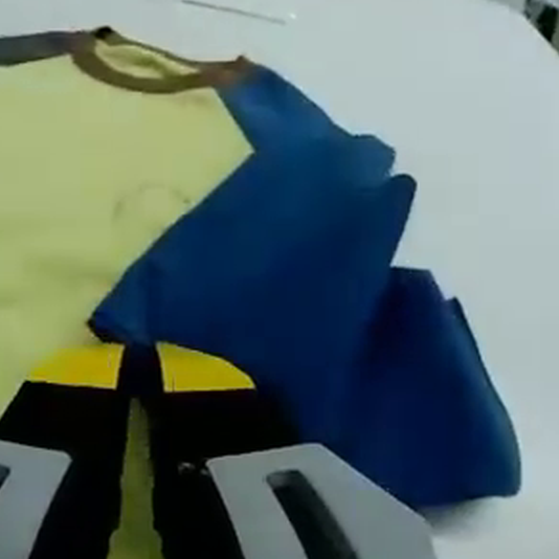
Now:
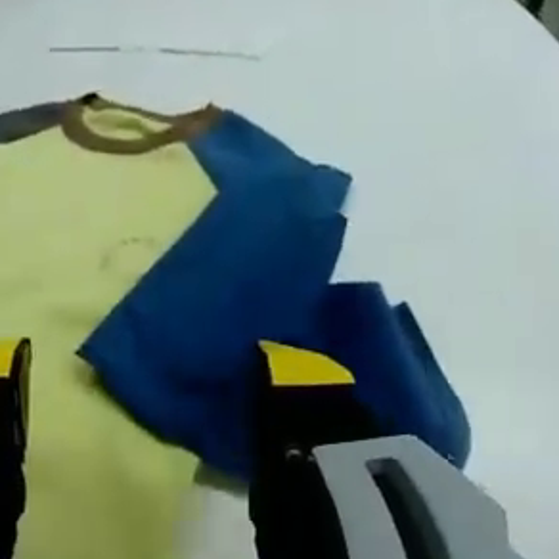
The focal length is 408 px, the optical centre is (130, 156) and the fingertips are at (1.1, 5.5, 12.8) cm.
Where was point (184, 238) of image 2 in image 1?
[216, 193]
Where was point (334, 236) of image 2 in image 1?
[397, 207]
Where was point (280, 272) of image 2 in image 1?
[329, 247]
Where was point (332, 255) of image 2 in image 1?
[395, 231]
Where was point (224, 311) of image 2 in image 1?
[267, 285]
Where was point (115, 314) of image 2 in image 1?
[135, 271]
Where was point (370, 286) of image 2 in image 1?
[423, 274]
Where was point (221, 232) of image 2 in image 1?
[257, 191]
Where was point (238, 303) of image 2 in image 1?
[282, 278]
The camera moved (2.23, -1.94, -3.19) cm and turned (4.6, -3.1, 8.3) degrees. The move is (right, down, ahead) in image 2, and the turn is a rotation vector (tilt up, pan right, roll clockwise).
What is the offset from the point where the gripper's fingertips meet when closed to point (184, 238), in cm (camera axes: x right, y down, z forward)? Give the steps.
Match in image 1: (216, 193)
Lens distortion: small
With the camera's turn undone = (216, 193) rotated by (-4.6, 3.1, -8.3) degrees = (247, 212)
Shift in x = 247 − 184 = 63 px
Pixels from centre = 247 − 130 = 117 px
Depth = (focal length × move right − pixels from centre × move ahead) / shift = (408 × 2.23 − 117 × (-3.19)) / 63 = (909.84 − (-373.23)) / 63 = 1283.07 / 63 = 20.4 cm
Right of the camera ≈ 2.8 cm
Down from the camera ≈ 4.2 cm
Offset = (right, down, depth) − fingertips = (2.8, 4.2, 20.4) − (1.1, 5.5, 12.8) = (1.7, -1.3, 7.6) cm
Would closing now pinch that exact spot? no
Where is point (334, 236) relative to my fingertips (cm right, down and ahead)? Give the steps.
Match in image 1: (397, 207)
Lens distortion: too large to triangulate
Depth by eye ≈ 17.8 cm
Right of the camera ≈ 9.9 cm
Down from the camera ≈ 3.9 cm
Offset = (right, down, depth) − fingertips = (9.9, 3.9, 17.8) − (1.1, 5.5, 12.8) = (8.8, -1.6, 5.0) cm
Would closing now pinch that exact spot? no
